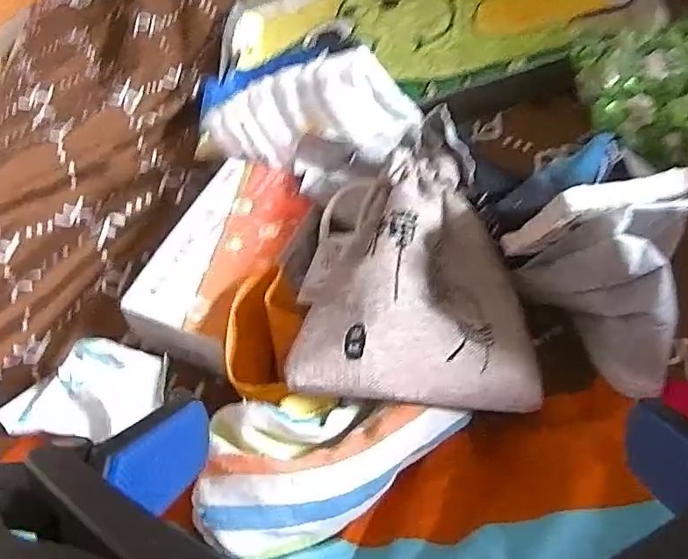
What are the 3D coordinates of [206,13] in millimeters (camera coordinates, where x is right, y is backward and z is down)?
(-151, -641, -279)

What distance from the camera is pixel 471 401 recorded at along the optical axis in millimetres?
256

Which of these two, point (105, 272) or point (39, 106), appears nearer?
point (105, 272)

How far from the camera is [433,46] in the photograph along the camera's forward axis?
1.719ft

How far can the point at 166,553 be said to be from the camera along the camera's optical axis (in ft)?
0.22

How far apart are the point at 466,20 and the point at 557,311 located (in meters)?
0.33

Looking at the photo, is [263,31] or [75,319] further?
[263,31]

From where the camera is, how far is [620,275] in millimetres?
229

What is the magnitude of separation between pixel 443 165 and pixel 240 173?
147mm

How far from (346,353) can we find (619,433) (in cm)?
11.1

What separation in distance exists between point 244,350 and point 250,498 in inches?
3.41

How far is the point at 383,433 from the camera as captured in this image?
252mm

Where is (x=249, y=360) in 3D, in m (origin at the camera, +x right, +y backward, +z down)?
(-0.046, -0.309, 0.039)

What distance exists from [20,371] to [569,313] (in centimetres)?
34.7

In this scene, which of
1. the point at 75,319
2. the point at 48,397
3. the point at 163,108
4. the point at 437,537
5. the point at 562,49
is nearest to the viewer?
the point at 437,537

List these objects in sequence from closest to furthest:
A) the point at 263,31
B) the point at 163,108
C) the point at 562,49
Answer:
the point at 562,49 → the point at 163,108 → the point at 263,31

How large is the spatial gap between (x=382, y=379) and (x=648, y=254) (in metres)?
0.11

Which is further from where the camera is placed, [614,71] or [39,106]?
[39,106]

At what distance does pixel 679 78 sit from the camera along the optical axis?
1.025 feet

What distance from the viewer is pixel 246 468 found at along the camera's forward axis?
9.72 inches

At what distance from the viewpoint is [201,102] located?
57.4 cm

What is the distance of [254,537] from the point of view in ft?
0.81

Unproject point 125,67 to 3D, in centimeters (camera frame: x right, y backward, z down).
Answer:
(-22.5, -60.7, -20.9)
